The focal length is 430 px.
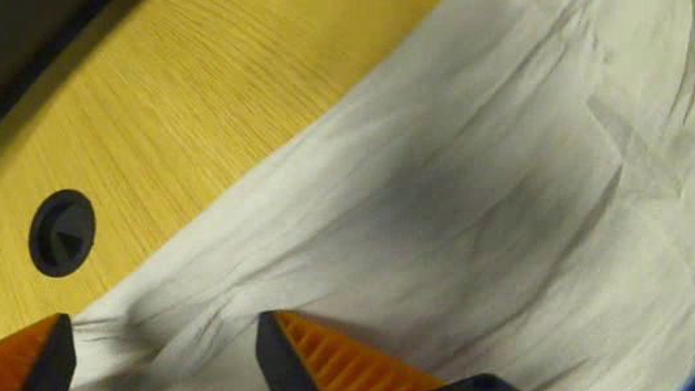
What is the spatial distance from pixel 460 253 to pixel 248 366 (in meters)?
0.09

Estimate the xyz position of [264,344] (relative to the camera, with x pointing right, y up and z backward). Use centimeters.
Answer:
(-2.4, -5.8, -13.5)

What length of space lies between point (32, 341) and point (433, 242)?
13.3cm

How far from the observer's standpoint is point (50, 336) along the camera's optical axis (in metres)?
0.10

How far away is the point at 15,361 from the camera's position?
82mm

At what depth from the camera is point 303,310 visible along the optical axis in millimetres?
142

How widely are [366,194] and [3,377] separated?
0.13 meters

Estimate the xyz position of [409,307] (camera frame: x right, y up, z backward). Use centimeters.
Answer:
(2.4, -4.2, -13.8)

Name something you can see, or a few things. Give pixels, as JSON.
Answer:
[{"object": "round black cap", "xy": [62, 233]}, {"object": "yellow wooden table", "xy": [239, 5]}]

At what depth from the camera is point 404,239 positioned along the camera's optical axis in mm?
141

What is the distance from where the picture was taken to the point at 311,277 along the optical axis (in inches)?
5.63

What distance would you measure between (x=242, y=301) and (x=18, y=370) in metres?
0.08

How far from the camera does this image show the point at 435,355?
132mm

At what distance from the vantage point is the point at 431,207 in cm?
14.1

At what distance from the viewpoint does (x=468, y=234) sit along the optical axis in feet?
0.46
